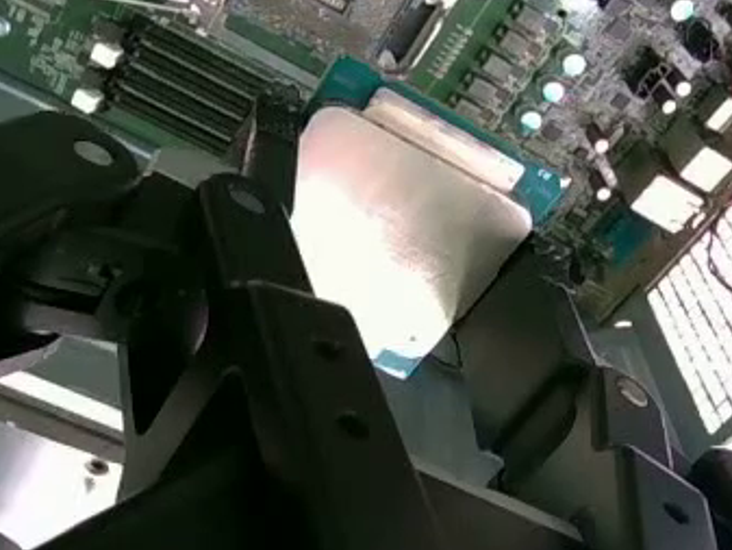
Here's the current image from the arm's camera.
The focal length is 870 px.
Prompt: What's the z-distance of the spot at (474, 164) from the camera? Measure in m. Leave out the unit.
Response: 0.142

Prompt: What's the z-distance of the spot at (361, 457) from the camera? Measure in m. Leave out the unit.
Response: 0.074

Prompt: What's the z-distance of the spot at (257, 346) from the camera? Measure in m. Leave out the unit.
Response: 0.083

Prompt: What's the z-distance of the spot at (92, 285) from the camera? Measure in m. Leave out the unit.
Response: 0.102

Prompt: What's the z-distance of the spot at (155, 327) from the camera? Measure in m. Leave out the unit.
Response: 0.107

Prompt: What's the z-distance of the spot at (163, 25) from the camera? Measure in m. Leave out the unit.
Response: 0.313

